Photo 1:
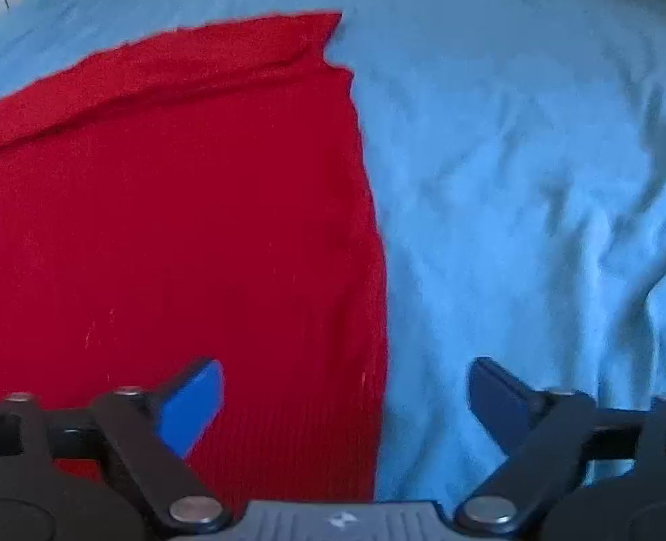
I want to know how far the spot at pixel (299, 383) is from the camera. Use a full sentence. Looking through the camera, the spot at pixel (299, 383) is about 7.6 inches away.
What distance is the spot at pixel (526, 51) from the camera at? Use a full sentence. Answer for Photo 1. The distance from the camera to the spot at pixel (526, 51) is 17.0 inches.
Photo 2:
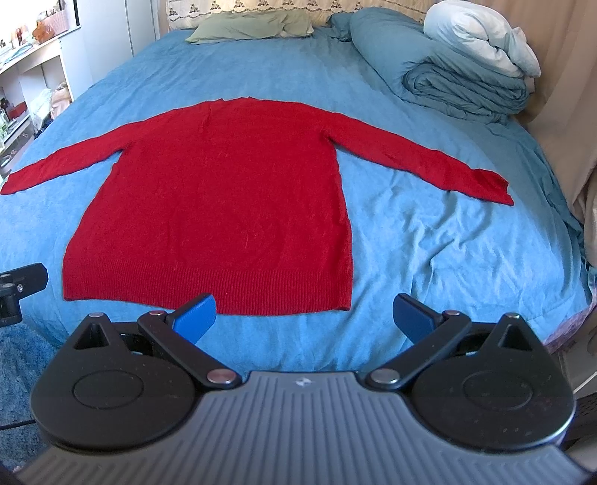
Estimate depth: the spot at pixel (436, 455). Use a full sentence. Along the camera's viewing axis, the spot at pixel (436, 455) is 1.4 inches out.
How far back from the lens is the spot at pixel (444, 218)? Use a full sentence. Relative to the camera, the spot at pixel (444, 218) sits at a depth of 18.1 inches.
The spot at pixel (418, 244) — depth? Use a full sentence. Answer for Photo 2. The photo places the spot at pixel (418, 244) at a depth of 16.3 inches.
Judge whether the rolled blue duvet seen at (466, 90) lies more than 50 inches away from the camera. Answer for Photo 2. no
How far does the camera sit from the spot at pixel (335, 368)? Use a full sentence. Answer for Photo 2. Seen from the camera, the spot at pixel (335, 368) lies at a depth of 11.6 inches.
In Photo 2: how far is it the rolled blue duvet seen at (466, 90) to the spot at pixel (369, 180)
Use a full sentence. The segment joining the rolled blue duvet seen at (466, 90) and the spot at pixel (369, 180) has a length of 19.2 inches.
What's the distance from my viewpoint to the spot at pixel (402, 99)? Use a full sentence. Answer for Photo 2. The depth of the spot at pixel (402, 99) is 28.2 inches.
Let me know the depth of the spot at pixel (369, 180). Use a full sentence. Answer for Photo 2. The distance between the camera and the spot at pixel (369, 180) comes out to 20.3 inches.
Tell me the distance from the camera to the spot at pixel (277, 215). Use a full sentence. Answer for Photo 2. The depth of the spot at pixel (277, 215) is 16.8 inches.
